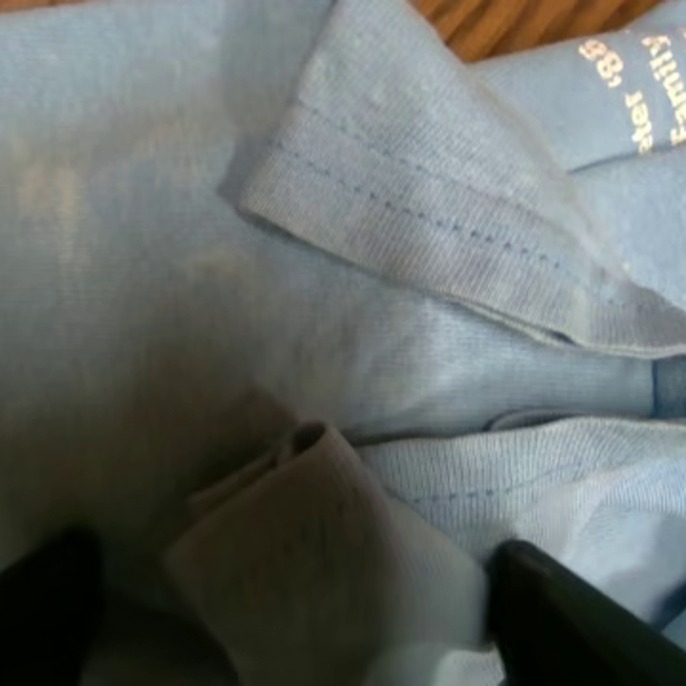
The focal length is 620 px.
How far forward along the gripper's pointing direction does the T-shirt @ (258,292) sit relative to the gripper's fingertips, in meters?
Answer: 0.019 m.
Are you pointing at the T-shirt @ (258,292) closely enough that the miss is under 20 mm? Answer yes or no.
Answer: No.
